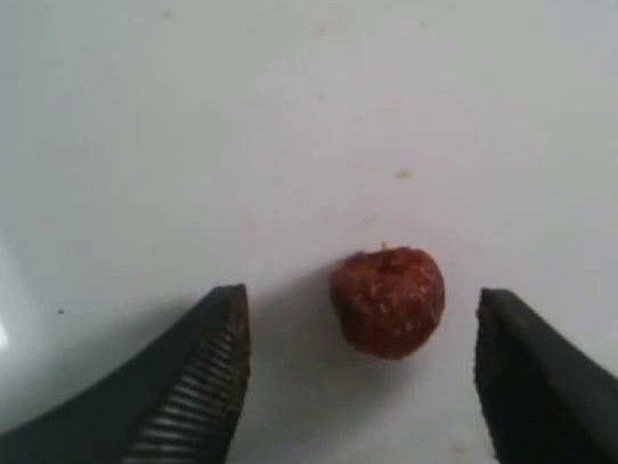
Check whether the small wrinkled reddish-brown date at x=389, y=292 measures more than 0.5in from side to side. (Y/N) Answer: Y
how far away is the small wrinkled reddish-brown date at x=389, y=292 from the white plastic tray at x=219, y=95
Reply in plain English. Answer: It's about 2in.
